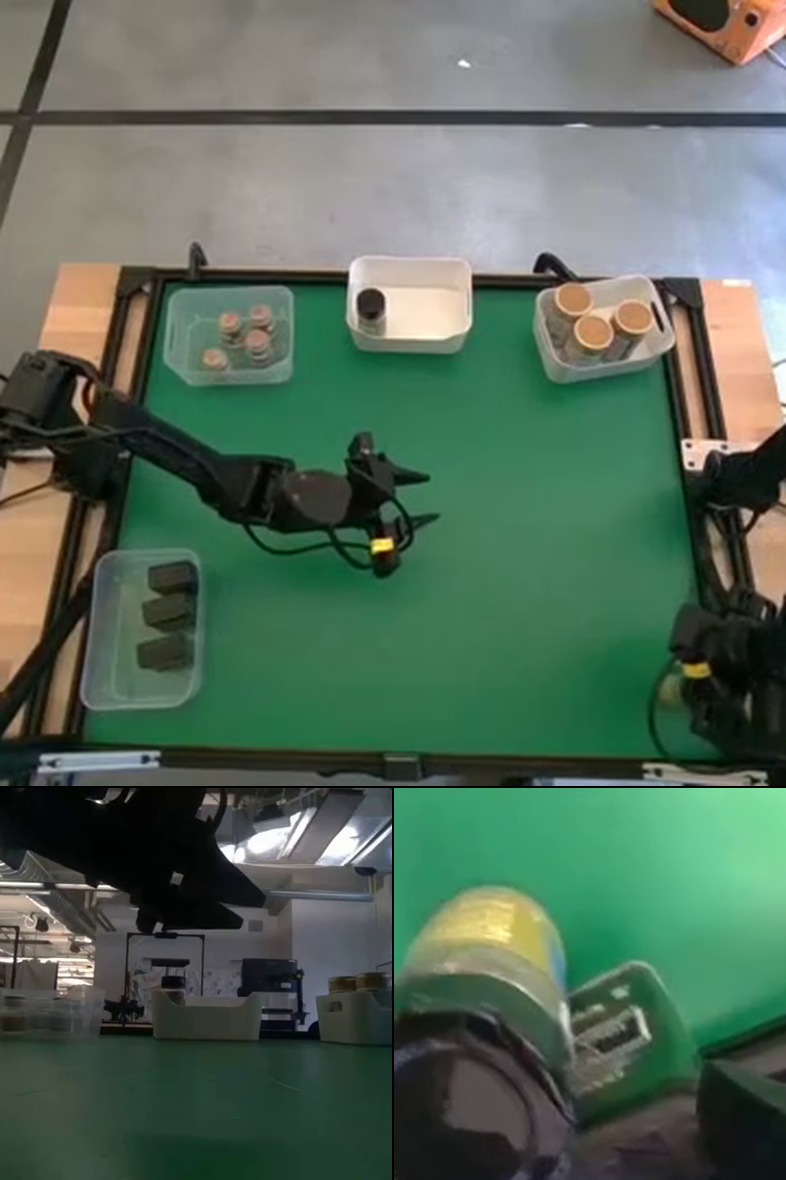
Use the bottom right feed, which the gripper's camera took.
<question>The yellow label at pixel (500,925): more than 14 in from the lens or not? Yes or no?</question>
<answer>No</answer>
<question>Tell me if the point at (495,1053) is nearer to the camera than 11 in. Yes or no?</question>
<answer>Yes</answer>
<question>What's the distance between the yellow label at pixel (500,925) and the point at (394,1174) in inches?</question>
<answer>2.7</answer>
